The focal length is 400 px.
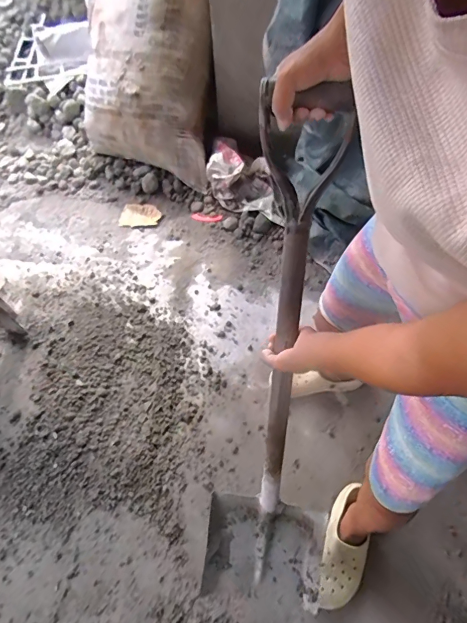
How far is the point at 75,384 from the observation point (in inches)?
46.16

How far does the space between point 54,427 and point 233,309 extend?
633mm

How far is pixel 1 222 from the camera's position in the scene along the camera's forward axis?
1636 millimetres

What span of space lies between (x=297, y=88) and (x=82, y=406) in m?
1.000

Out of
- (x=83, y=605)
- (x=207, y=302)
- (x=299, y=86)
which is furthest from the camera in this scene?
(x=207, y=302)

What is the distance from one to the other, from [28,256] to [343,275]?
51.42 inches

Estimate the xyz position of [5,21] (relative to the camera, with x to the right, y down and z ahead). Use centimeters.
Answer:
(-112.6, -143.1, 196.6)

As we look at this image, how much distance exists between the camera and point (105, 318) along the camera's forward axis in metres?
1.311

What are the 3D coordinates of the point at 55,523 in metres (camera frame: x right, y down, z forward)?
(-0.442, 0.527, 0.992)

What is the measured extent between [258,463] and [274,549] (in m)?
0.242

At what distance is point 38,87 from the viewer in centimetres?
187.0

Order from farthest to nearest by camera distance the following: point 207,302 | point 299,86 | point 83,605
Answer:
point 207,302
point 83,605
point 299,86

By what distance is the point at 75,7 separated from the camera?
1.906 meters

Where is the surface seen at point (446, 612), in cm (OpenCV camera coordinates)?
(47.0, 66.4, 88.0)

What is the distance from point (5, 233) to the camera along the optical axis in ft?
5.236

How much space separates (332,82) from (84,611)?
1123 millimetres

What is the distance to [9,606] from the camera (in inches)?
35.72

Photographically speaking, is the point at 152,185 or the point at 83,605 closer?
the point at 83,605

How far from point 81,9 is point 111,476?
210.4 cm

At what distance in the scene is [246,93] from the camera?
1.610 m

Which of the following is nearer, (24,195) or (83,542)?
(83,542)

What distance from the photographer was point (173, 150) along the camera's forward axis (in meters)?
1.506

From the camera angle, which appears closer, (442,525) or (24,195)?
(442,525)
